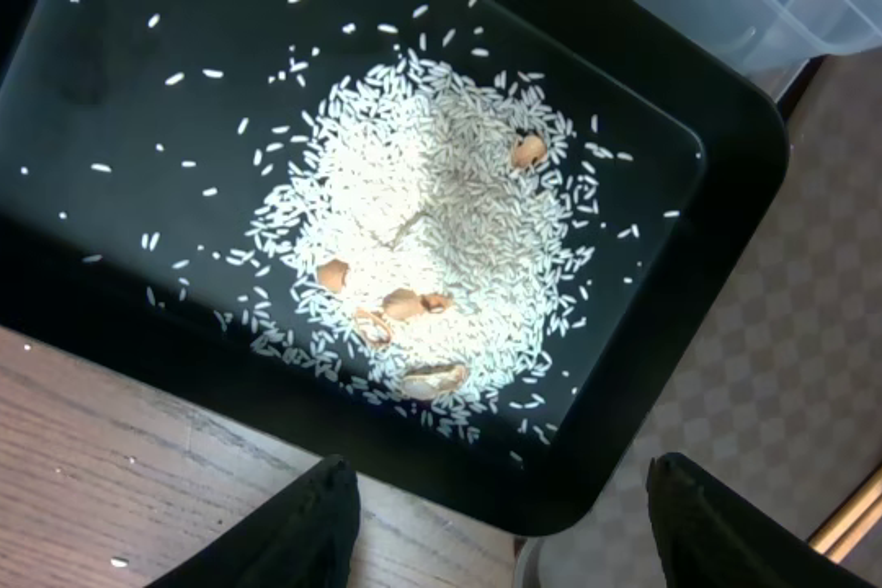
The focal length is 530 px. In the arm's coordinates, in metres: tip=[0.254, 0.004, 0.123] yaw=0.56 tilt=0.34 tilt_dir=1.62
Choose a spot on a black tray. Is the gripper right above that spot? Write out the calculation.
Black tray: pixel (82, 108)
Going straight down, the gripper lands at: (445, 327)
Offset right in the picture ~ -0.130 m
Offset up in the picture ~ 0.083 m
Picture right, in the arm's axes = (cos(yaw), sin(yaw)) = (cos(0.56), sin(0.56)) = (0.847, 0.531)
Picture up, in the arm's axes = (-sin(yaw), cos(yaw)) = (-0.531, 0.847)
Move = offset right * picture right + offset up * picture up = -0.130 * (0.847, 0.531) + 0.083 * (-0.531, 0.847) = (-0.154, 0.001) m
Target = tip + move = (0.254, 0.004) + (-0.154, 0.001) = (0.100, 0.005) m
Length of the move = sqrt((-0.154)**2 + 0.001**2) = 0.154 m
Lined up (within 0.02 m)? 0.154 >= 0.02, so no
